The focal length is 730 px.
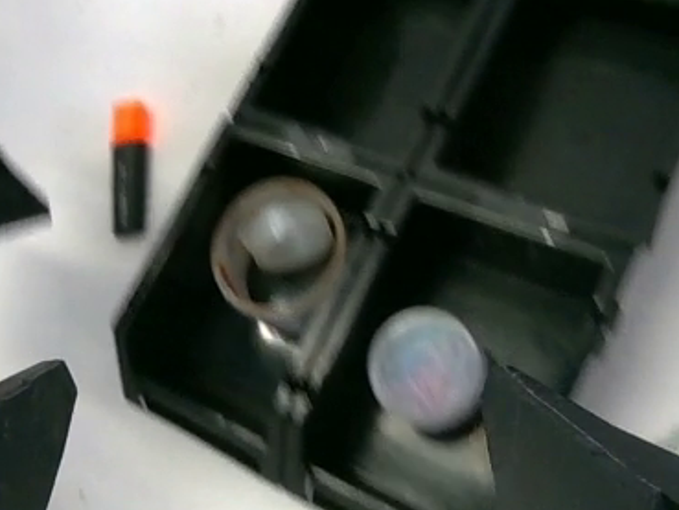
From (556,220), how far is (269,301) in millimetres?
189

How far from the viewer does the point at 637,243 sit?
33.8 cm

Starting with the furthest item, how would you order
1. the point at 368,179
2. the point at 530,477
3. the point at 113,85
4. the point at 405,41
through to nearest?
the point at 113,85 > the point at 405,41 > the point at 368,179 > the point at 530,477

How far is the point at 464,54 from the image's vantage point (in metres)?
0.400

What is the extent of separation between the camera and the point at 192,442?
45.0 cm

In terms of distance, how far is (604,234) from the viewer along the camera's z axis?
1.126ft

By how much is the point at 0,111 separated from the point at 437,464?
460 mm

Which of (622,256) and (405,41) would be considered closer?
(622,256)

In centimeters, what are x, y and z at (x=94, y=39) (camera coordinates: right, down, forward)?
(-20.3, -17.8, 59.6)

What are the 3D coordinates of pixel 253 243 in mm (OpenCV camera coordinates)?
(-52, -6, 432)

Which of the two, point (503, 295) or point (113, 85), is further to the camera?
point (113, 85)

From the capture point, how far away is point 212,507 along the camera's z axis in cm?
43.2

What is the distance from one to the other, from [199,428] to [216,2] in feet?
1.106

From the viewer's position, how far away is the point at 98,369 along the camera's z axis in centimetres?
48.8

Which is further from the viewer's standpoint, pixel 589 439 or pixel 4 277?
pixel 4 277

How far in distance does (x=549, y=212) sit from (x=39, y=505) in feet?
0.931

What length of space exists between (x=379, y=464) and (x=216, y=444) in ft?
0.312

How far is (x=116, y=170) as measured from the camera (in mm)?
522

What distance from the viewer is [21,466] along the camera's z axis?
4.78 inches

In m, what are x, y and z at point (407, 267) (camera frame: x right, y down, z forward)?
(0.038, 0.008, 0.407)

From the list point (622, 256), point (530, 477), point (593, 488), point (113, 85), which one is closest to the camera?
point (593, 488)

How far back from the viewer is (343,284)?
374 mm

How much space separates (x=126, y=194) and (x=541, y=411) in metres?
0.446
